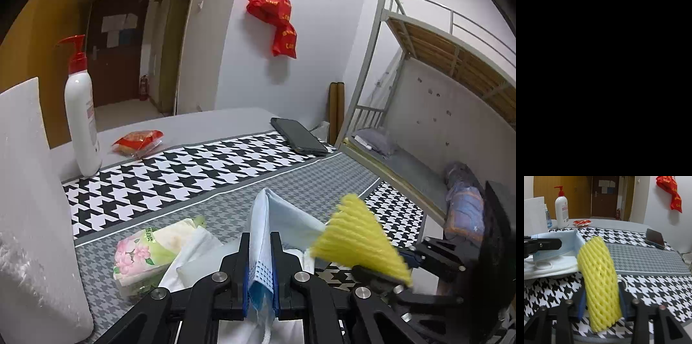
Input: The blue mask at (x=563, y=245) — depth in mm? Just the number.
Output: 146
Input: What is the depth value of the white mask at (x=548, y=269) in mm? Just the number.
Output: 117
Input: Now determine: the surface at (x=552, y=316) or the surface at (x=632, y=262), which is farther from the camera?
Output: surface at (x=632, y=262)
Input: Which is closest to the camera between the surface at (x=664, y=248) and the surface at (x=588, y=255)?
Output: surface at (x=588, y=255)
Input: From this vantage point, how far off is the surface at (x=545, y=296) in mm? Just the number.
Output: 118
Input: 70 millimeters: is the surface at (x=613, y=315) farther than that from the camera?
Output: Yes.
Input: Range to the surface at (x=674, y=257) in mm? Just the number.
Output: 251
